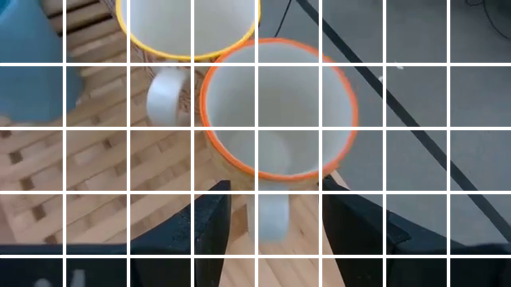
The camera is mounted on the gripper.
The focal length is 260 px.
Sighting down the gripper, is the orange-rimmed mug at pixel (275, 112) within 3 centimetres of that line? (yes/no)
Yes.

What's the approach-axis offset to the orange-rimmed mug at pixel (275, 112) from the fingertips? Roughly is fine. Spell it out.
Six centimetres.

